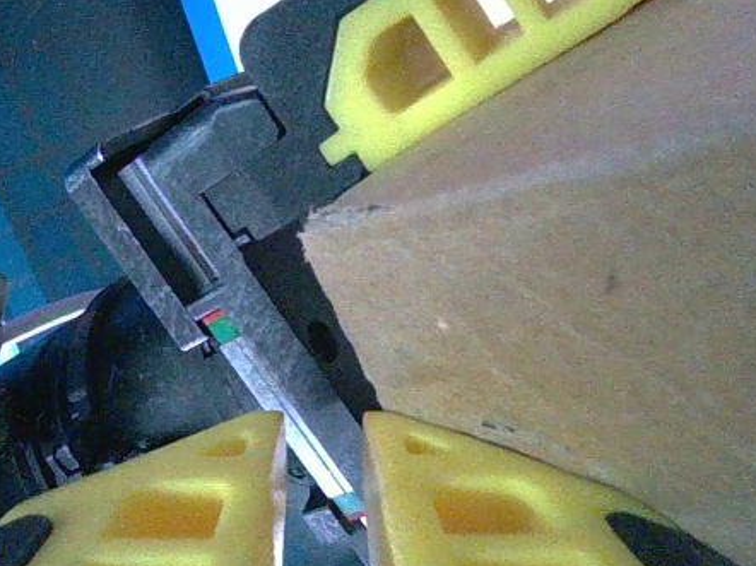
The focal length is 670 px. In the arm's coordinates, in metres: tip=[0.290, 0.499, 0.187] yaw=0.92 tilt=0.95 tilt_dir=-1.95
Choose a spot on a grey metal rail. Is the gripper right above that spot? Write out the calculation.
Grey metal rail: at (168, 243)
Where the gripper would land: (347, 430)
Offset right in the picture ≈ -0.036 m
Offset up in the picture ≈ 0.014 m
Picture right, in the arm's axes = (cos(yaw), sin(yaw)) = (cos(0.92), sin(0.92)) = (0.606, 0.796)
Picture up, in the arm's axes = (-sin(yaw), cos(yaw)) = (-0.796, 0.606)
Move = offset right × picture right + offset up × picture up = -0.036 × (0.606, 0.796) + 0.014 × (-0.796, 0.606) = (-0.033, -0.020) m
Target = tip + move = (0.290, 0.499) + (-0.033, -0.020) = (0.257, 0.479) m
Distance to move = √((-0.033)² + (-0.020)²) = 0.039 m
Lined up (within 0.02 m)? 0.039 ≥ 0.02, so no
